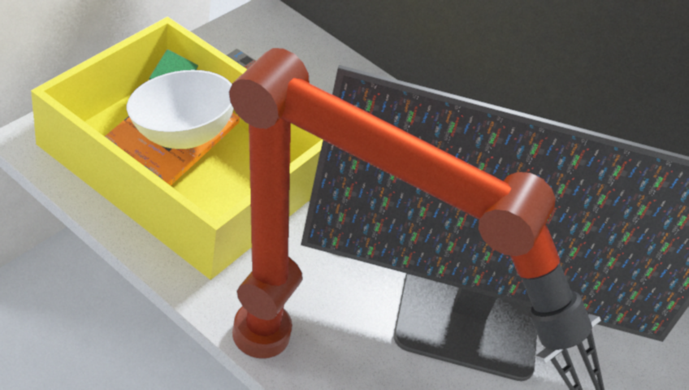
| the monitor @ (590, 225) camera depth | 1.29 m |
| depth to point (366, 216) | 1.37 m |
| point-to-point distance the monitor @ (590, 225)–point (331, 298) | 0.42 m |
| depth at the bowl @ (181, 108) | 1.60 m |
